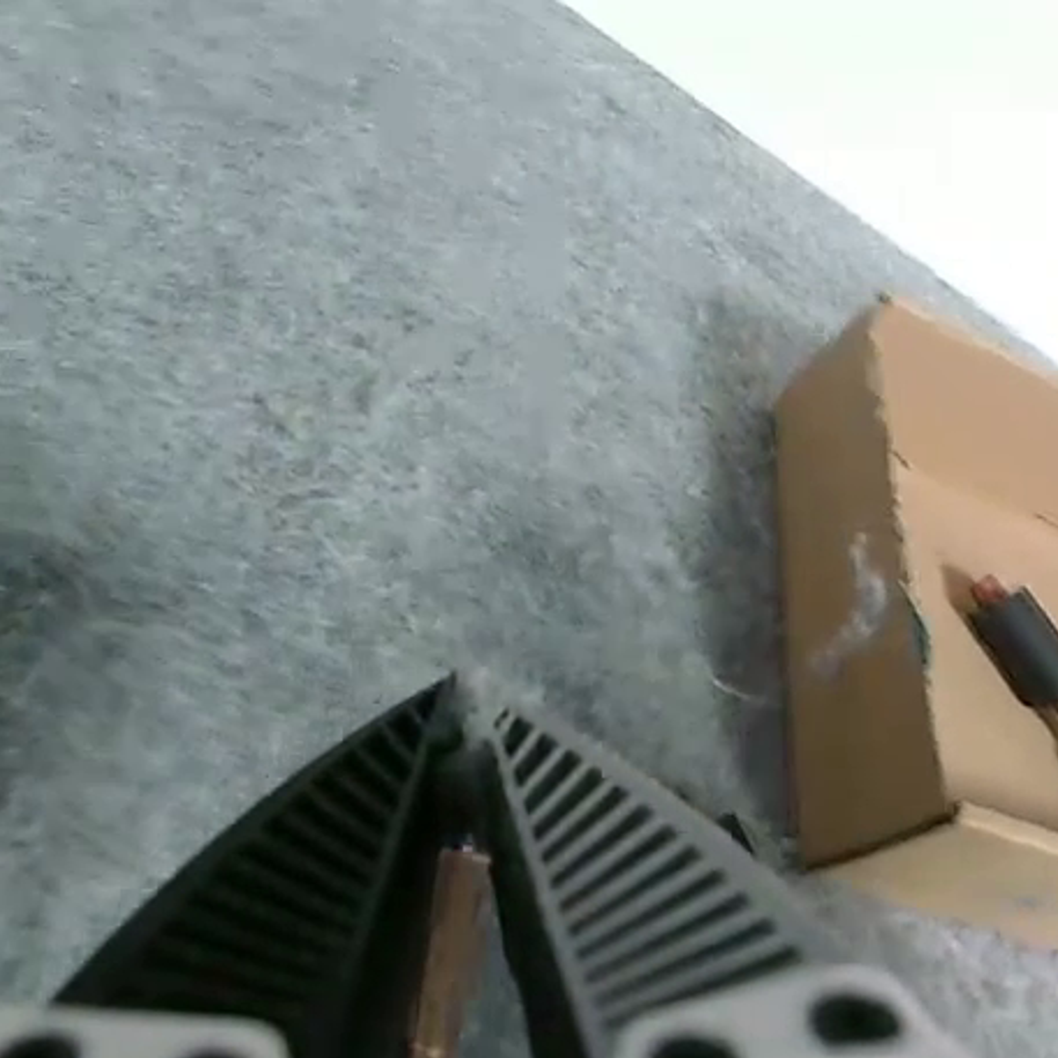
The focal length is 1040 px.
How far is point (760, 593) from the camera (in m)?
0.286
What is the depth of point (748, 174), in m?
0.393
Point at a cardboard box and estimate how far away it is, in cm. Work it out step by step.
Location: (841, 603)
Edges: (1022, 362), (1022, 936)
Span in pixels = 936 - 362 = 574 px
True span ≈ 15.7 cm
Distance = focal length · true span / span in pixels = 1040 · 15.7 / 574 = 28.4 cm
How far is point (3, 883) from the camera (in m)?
0.175
